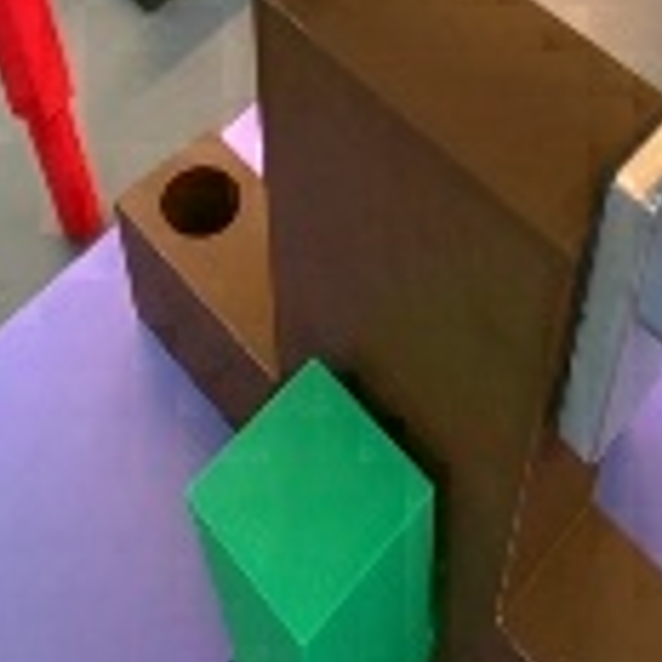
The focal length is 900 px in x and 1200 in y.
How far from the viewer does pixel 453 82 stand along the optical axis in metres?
0.136

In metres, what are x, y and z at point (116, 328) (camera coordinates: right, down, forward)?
(-0.055, 0.000, 0.236)

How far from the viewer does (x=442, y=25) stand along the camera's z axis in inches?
5.64

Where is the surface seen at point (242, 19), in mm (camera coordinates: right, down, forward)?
(-36, -96, 382)

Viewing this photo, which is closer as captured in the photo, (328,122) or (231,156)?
(328,122)

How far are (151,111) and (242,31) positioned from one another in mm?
48

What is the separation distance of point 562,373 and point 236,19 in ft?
0.914

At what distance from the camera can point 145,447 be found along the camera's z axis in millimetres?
218

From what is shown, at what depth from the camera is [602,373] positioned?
0.127m

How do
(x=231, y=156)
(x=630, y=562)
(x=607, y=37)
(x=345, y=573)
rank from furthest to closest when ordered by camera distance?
(x=607, y=37), (x=231, y=156), (x=630, y=562), (x=345, y=573)

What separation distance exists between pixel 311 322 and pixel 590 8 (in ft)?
0.805

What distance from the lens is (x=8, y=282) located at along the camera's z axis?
1.051ft

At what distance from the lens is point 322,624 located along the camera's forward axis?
135 mm

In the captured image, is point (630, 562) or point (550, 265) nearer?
point (550, 265)

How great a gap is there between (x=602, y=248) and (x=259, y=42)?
6.6 cm

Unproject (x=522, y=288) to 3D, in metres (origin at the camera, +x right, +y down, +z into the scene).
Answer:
(0.027, -0.004, 0.125)

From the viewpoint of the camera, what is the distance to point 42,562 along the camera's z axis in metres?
0.205

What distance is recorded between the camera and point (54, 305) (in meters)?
0.241

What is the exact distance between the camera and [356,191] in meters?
0.148

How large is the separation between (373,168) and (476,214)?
0.021 meters

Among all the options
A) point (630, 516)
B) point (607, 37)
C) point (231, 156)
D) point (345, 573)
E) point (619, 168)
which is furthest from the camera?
point (607, 37)

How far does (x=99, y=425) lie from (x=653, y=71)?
244 millimetres
